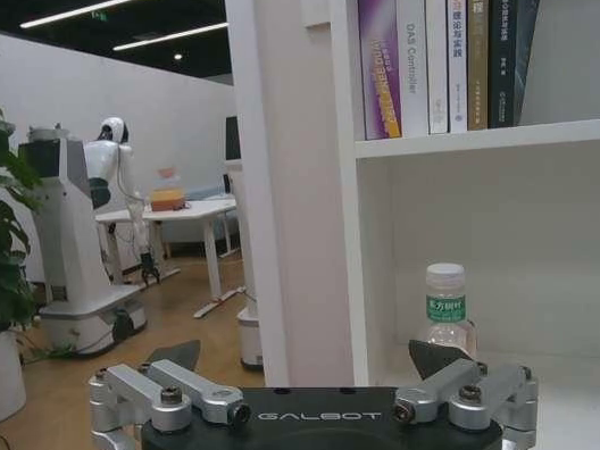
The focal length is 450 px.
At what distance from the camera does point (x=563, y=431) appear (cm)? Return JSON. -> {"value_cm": 51.0}
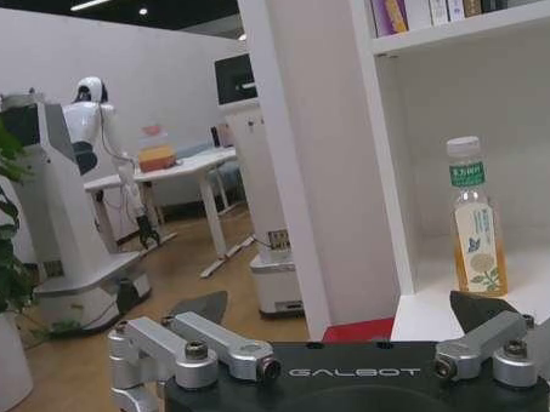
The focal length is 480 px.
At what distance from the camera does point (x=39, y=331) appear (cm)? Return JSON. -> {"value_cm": 281.0}
